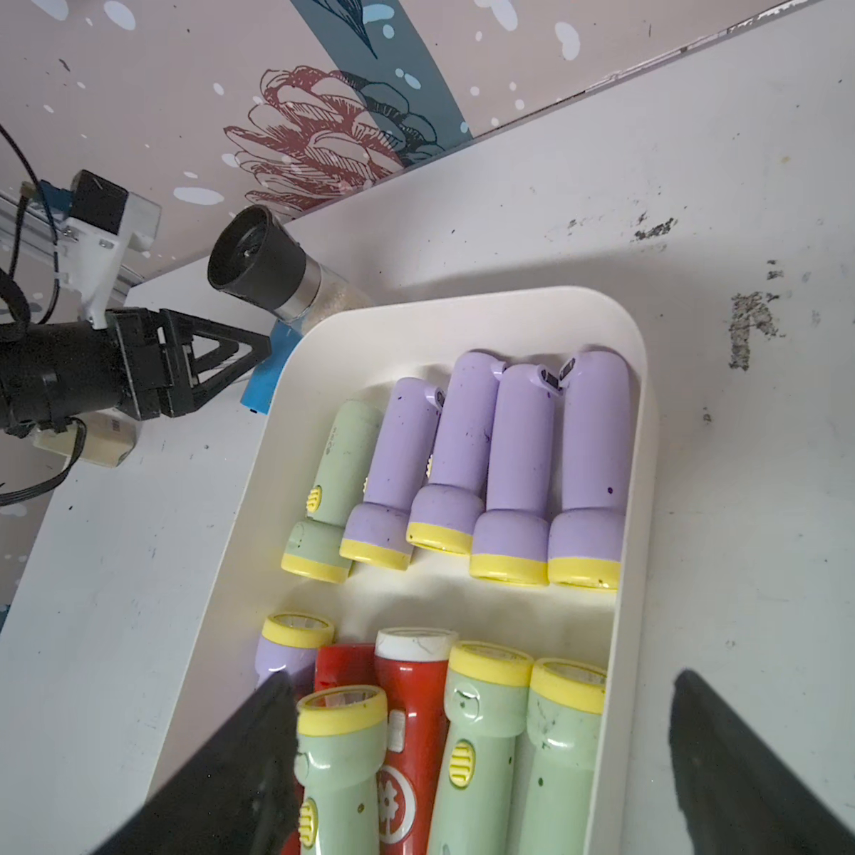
Measured at the fingertips, my distance to the red flashlight at (409, 651) is 18 centimetres.
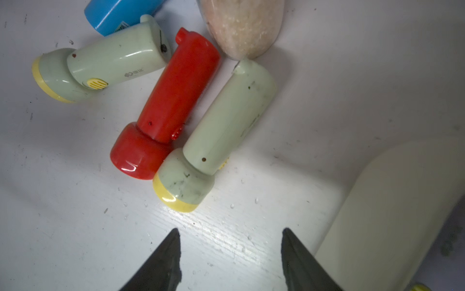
Measured at the fingertips, my distance to the red flashlight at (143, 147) is 10 centimetres.
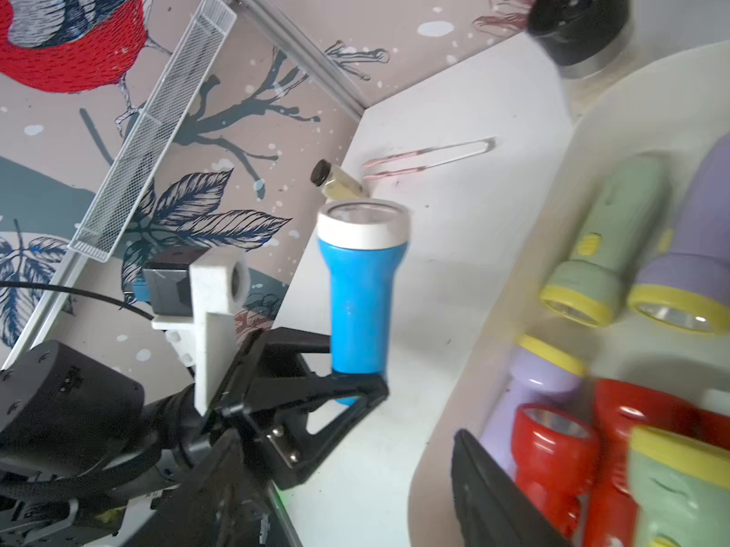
Measured at the fingertips, my distance to the blue flashlight at (362, 229) is 8 centimetres.
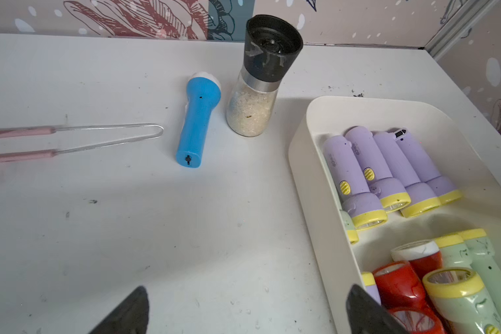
Measured at the fingertips, my distance to the cream-white shallow plastic tray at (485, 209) is 37 centimetres.
